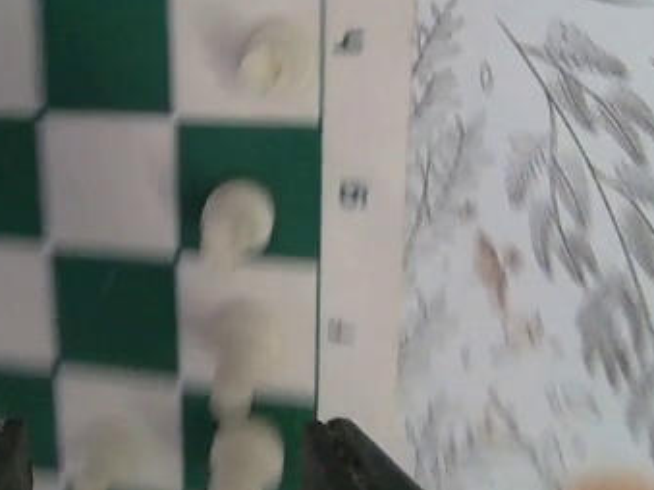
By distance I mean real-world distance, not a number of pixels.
distance between the spot at (317, 442) and the spot at (548, 361): 14.2 cm
Distance (the spot at (620, 325), the spot at (153, 462)): 12.8 cm
the spot at (627, 396) distance from viewpoint: 22.5 cm
